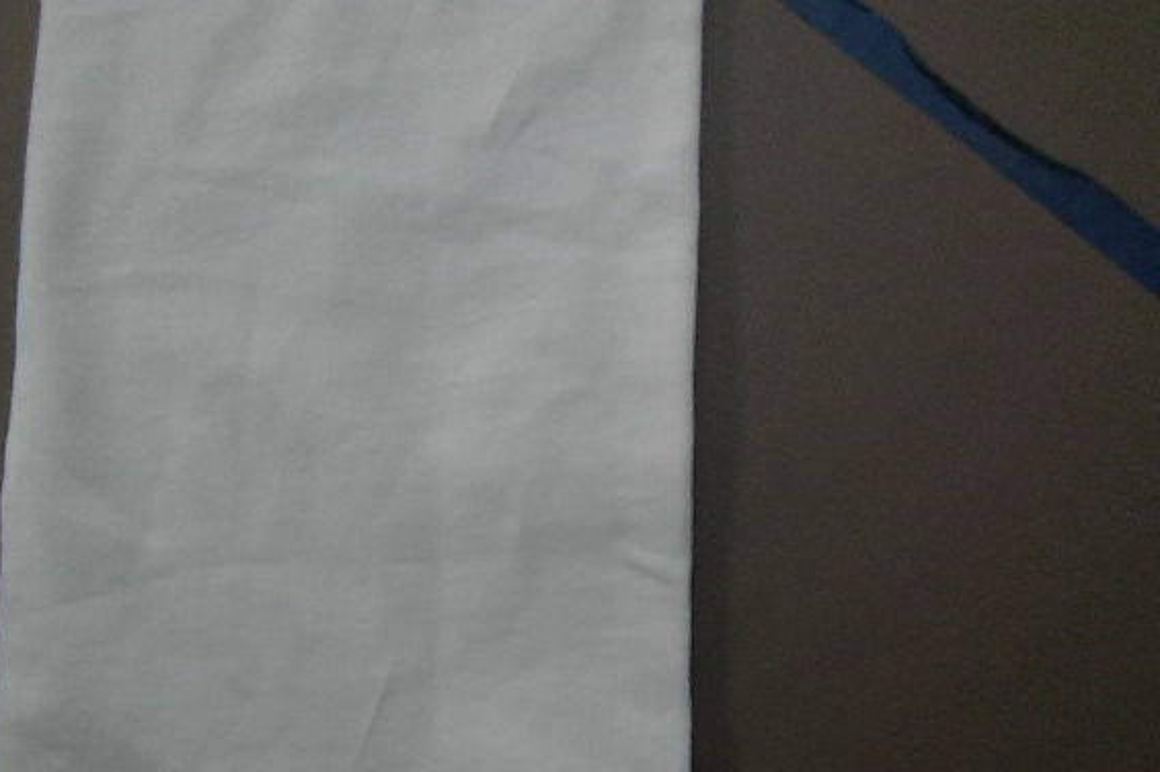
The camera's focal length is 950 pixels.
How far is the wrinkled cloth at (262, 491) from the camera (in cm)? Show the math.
Actual size ~ 12.3 cm
Opposite edges: (4, 487), (685, 498)
Apparent size = sqrt((685 - 4)**2 + (498 - 487)**2) = 681 px
Distance from the camera = focal length * actual size / apparent size = 950 * 12.3 / 681 = 17.2 cm
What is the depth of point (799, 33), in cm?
17.6
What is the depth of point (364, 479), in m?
0.17
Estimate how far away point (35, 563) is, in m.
0.17
